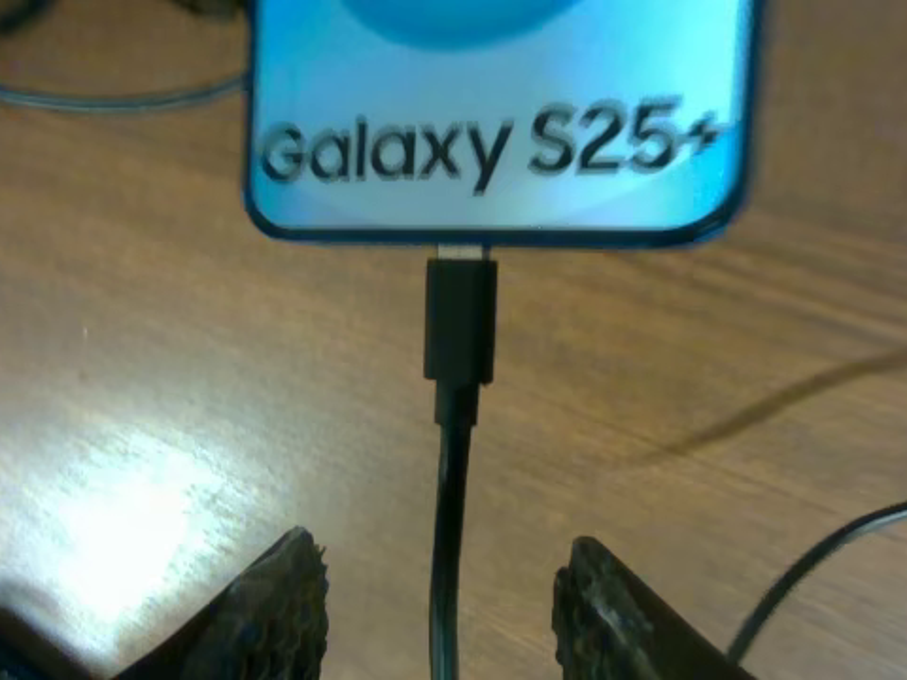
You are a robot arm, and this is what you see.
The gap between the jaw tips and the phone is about 7cm.
